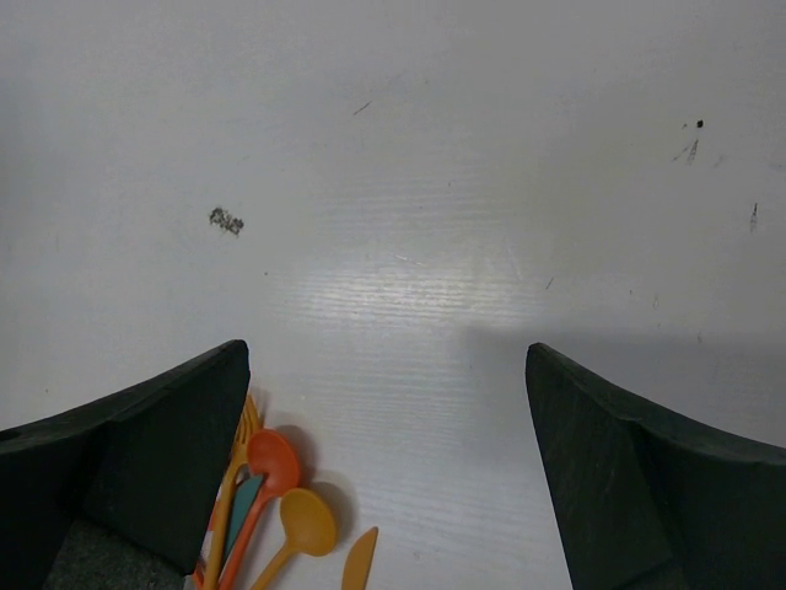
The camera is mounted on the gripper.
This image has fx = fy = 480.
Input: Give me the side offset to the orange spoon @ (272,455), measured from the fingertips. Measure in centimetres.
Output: My estimate is 7.2 centimetres to the left.
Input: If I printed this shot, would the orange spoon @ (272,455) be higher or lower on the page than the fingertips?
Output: In the shot, the orange spoon @ (272,455) appears lower than the fingertips.
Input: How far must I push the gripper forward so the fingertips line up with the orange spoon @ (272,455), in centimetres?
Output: Something like 2.6 centimetres.
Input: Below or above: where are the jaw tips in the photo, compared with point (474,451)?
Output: In the photo, the jaw tips are above point (474,451).
